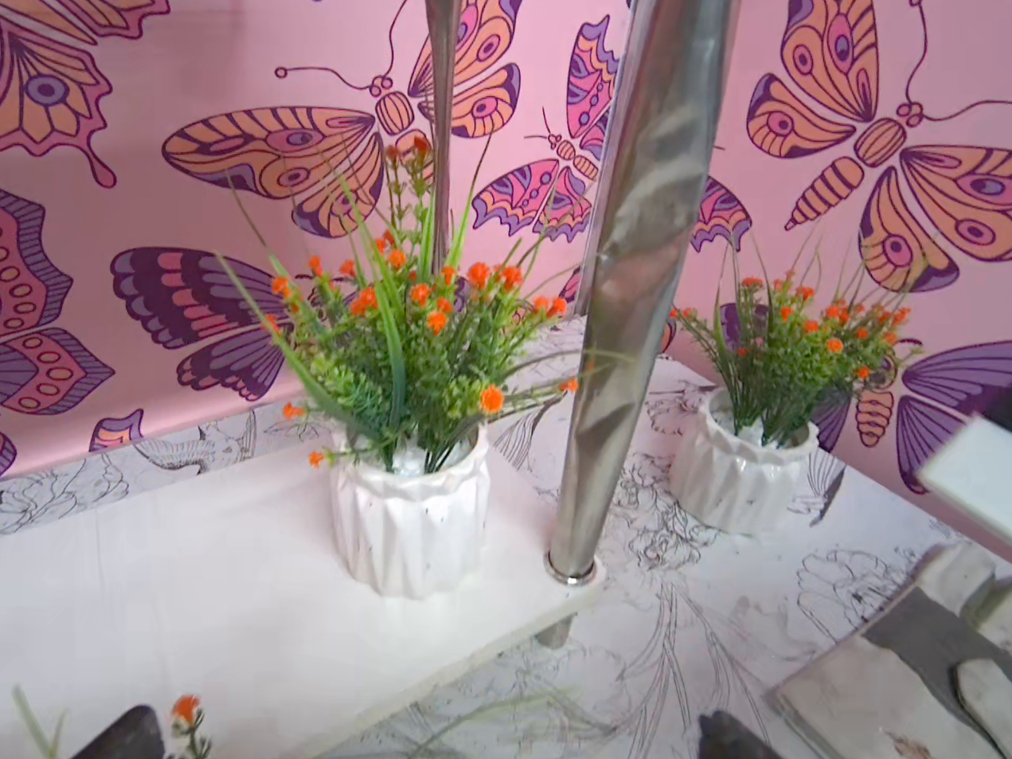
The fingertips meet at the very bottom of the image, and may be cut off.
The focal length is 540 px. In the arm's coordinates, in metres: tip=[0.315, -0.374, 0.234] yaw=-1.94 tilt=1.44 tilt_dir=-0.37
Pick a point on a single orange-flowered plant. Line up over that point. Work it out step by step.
Single orange-flowered plant: pixel (405, 466)
Spot straight below the gripper: below the image
Offset right in the image ≈ -0.011 m
Offset up in the image ≈ 0.162 m
Image right, in the arm's axes = (cos(yaw), sin(yaw)) = (cos(-1.94), sin(-1.94)) = (-0.361, -0.933)
Image up, in the arm's axes = (-sin(yaw), cos(yaw)) = (0.933, -0.361)
Move = offset right · image right + offset up · image up = -0.011 · (-0.361, -0.933) + 0.162 · (0.933, -0.361) = (0.155, -0.048) m
Target = tip + move = (0.315, -0.374) + (0.155, -0.048) = (0.470, -0.422) m
Length of the move = √(0.155² + (-0.048)²) = 0.162 m
Lined up to begin with (within 0.02 m)? 0.162 ≥ 0.02, so no
